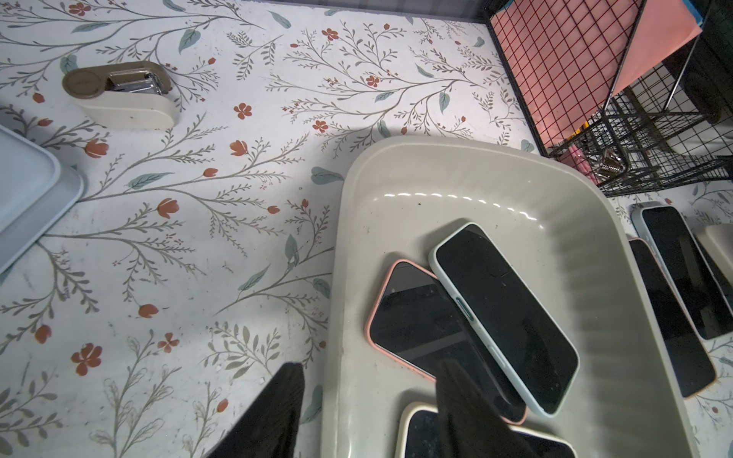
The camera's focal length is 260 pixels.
1. What is the lateral distance, with direction, from the gripper tips to the grey-beige storage box at (x=357, y=237) (millimeters)? No need to be exact.
8 mm to the left
2. If the end effector travels 300 mm straight along where it's pointed, does it stop short of the small beige stapler at (x=118, y=92)?
A: Yes
B: No
B
3. Q: in the tool frame, how should the end effector translate to align with the small beige stapler at (x=118, y=92)?
A: 193 mm to the right, 86 mm down
B: 193 mm to the left, 86 mm up
C: 193 mm to the left, 86 mm down
D: 193 mm to the right, 86 mm up
B
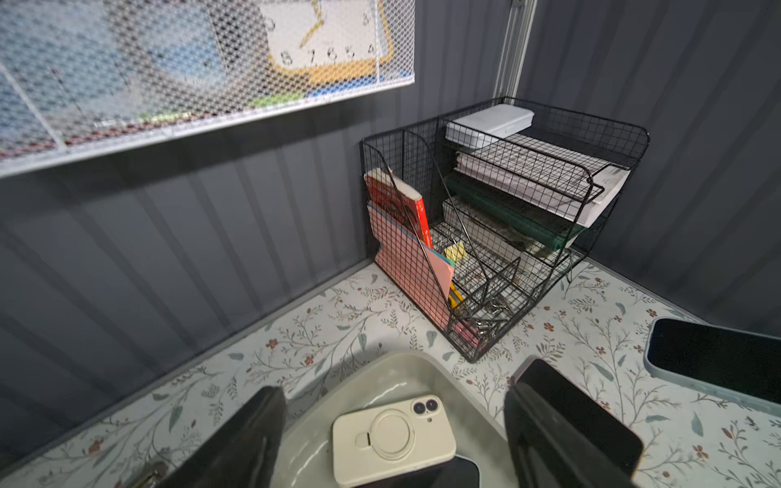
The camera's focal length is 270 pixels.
4. What is the lateral distance, with direction, from the gripper tips to the cream phone at (x=393, y=439) (millimeters)? No need to be exact.
5 mm to the right
5. If the end effector travels 60 mm straight along where it's pointed, does it stop short of the cream phone at (x=393, y=439)?
A: No
B: Yes
B
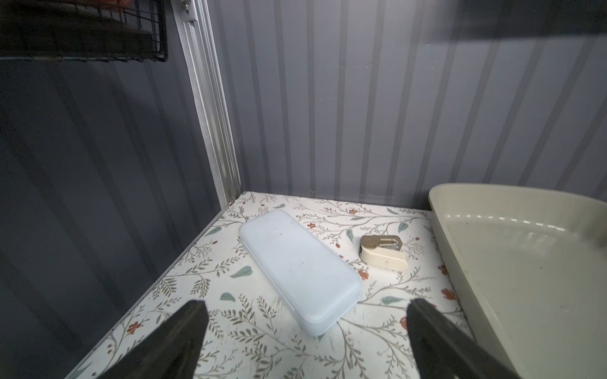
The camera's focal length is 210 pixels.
6. What is the lateral distance, with direction, from the gripper tips to the pale blue slab at (x=296, y=265) (millimeters)? No need to be exact.
9 mm to the left
7. If the end effector travels 90 mm straight along where it's pointed, does it stop short of the pale blue slab at (x=296, y=265)?
A: Yes
B: No
A
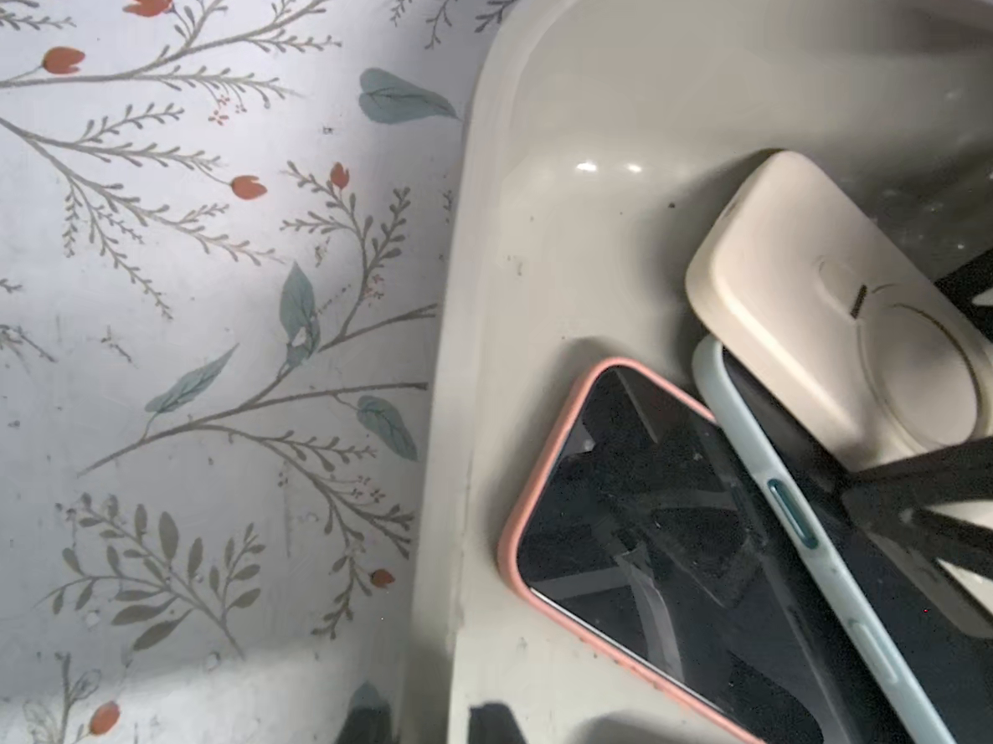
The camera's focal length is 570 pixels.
8. What is the lateral distance, with direction, from the gripper tips to the pink-cased phone at (x=663, y=556)?
A: 67 mm to the left
B: 67 mm to the right
B
9. If the end effector travels 130 mm straight along where it's pointed, does it stop short of the pink-cased phone at (x=663, y=556)?
A: No
B: Yes
A
